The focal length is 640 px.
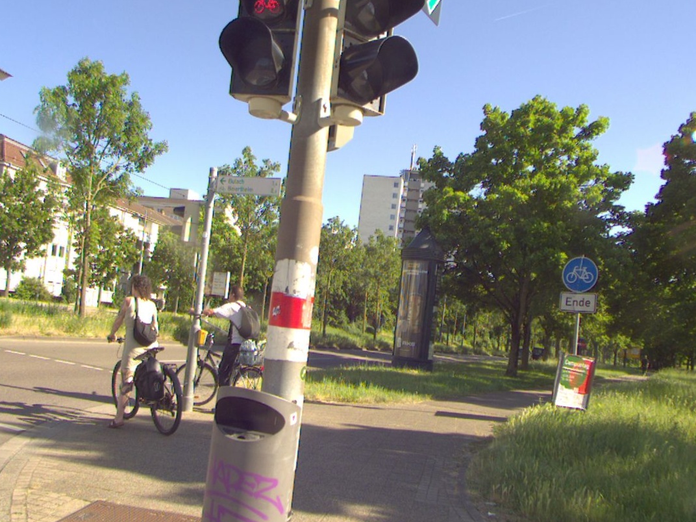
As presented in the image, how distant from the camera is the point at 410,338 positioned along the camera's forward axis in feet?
75.4

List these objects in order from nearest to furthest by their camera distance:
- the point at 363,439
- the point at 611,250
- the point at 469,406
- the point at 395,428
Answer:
the point at 363,439, the point at 395,428, the point at 469,406, the point at 611,250

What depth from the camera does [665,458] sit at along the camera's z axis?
7.49 m

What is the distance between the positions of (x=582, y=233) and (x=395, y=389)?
14.6 meters

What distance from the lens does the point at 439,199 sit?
24.1 metres

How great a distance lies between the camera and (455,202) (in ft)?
76.4

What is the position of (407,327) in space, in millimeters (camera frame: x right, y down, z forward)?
(2154, 2350, 23170)

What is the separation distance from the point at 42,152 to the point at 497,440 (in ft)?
51.7

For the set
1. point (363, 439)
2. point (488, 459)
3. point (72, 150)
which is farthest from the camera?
point (72, 150)

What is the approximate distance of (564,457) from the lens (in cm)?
739

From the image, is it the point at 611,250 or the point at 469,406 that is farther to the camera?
the point at 611,250

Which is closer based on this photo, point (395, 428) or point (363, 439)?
point (363, 439)

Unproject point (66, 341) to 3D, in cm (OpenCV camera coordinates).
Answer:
(-803, 221, 1787)

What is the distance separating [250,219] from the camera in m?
32.2

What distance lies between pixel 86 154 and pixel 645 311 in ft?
77.9

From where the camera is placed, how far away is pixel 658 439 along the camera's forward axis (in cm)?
801

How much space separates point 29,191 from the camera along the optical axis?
1912 inches

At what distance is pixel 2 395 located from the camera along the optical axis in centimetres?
859

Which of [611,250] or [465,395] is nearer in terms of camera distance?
[465,395]

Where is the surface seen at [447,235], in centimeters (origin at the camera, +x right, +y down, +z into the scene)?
(370, -87, 2410)

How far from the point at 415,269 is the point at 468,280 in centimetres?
535

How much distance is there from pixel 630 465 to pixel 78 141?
18.7 m

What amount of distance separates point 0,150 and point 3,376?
62691mm
